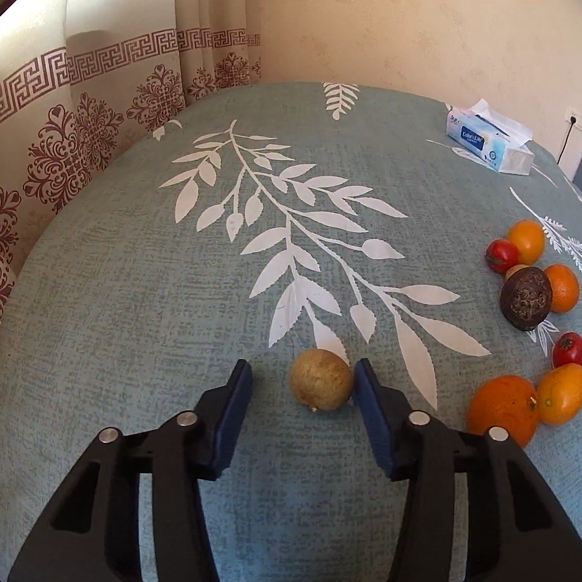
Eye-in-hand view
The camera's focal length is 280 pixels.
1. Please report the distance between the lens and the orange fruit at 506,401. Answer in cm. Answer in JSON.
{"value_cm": 8.7}
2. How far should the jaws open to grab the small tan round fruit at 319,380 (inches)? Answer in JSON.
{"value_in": 1.1}
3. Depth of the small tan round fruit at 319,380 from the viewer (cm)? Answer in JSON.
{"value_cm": 10.2}
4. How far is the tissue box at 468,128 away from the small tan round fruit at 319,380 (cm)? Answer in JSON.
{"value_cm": 40.6}
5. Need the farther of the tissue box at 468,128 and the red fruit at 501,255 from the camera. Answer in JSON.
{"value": "tissue box"}
